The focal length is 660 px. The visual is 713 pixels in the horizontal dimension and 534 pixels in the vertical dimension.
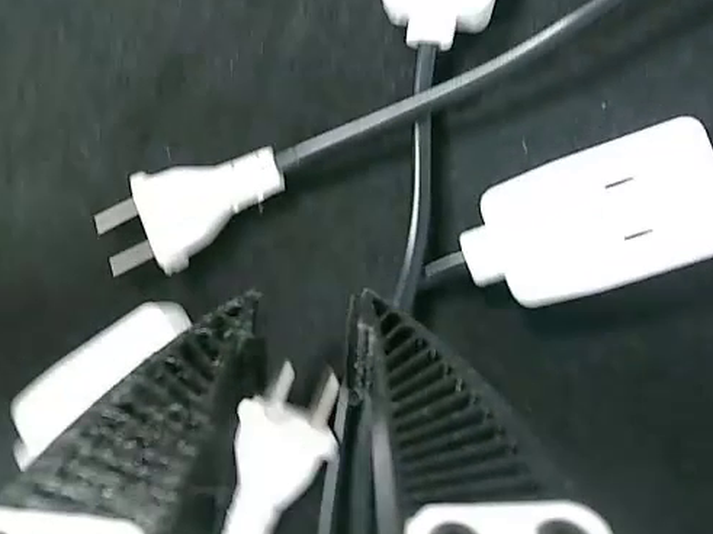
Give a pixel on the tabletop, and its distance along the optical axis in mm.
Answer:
(3, 37), 193 mm

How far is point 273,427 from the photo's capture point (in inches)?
6.51

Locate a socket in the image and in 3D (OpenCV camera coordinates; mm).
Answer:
[606, 212], at (52, -12, 143)

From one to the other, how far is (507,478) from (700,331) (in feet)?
0.301

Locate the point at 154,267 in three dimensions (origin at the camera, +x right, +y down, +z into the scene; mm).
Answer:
(-56, 0, 182)

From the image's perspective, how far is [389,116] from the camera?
0.548 ft

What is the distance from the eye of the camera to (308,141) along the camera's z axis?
6.80 inches

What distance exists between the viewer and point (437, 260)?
6.56 inches

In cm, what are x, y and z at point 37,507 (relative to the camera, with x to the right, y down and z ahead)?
(-3.9, 2.9, 8.0)

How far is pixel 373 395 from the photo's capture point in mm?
107

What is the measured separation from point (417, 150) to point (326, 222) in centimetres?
3.0

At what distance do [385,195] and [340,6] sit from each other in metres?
0.053

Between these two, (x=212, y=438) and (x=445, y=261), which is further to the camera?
(x=445, y=261)

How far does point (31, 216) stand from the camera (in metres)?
0.189

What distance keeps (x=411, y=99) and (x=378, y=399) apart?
0.090 meters

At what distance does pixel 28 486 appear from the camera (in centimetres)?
8.3

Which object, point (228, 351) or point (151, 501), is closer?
point (151, 501)

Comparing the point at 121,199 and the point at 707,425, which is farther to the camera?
the point at 121,199

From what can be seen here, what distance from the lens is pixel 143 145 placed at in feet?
0.603
